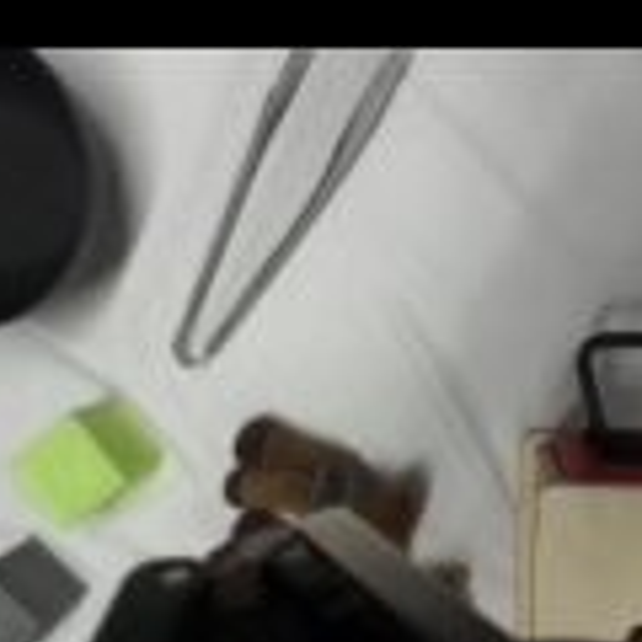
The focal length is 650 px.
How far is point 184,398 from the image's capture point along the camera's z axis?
0.445 m

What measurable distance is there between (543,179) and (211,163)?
205mm

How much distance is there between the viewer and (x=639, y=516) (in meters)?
0.276

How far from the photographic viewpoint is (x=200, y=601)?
0.098 metres

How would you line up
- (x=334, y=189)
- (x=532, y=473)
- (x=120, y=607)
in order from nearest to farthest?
(x=120, y=607) → (x=532, y=473) → (x=334, y=189)

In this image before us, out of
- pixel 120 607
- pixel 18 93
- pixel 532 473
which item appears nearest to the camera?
pixel 120 607

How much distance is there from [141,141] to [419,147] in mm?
176

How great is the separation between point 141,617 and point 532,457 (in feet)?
1.028

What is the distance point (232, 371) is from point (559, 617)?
0.825 feet

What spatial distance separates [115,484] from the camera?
409 millimetres

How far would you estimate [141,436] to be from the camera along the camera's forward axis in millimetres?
446

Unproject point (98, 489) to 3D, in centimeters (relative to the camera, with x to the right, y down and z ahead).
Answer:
(-13.6, 10.6, 41.1)

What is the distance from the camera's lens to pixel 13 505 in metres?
0.480

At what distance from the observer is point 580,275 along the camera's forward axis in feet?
1.251

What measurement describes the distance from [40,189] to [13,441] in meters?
0.174

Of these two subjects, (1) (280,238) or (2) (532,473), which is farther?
(1) (280,238)

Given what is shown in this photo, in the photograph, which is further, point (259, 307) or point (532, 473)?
point (259, 307)

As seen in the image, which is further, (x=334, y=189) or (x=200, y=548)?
(x=200, y=548)

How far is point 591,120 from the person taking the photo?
375 mm

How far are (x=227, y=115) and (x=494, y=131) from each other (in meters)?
0.164

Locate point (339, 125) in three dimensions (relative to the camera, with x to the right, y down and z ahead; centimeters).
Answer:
(1.3, -11.7, 40.9)

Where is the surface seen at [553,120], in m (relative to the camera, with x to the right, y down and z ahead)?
(0.136, -0.117, 0.380)

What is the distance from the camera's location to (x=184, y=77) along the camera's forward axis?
429 millimetres
